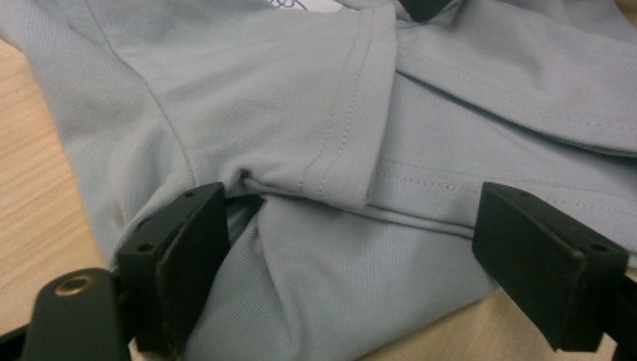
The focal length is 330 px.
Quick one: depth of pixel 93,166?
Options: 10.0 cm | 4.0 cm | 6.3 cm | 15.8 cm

10.0 cm

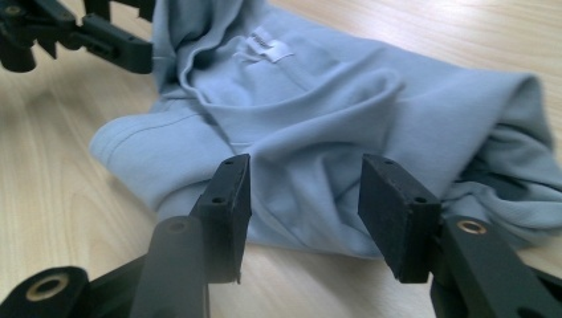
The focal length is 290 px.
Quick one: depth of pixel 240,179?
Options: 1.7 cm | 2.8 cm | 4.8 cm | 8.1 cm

8.1 cm

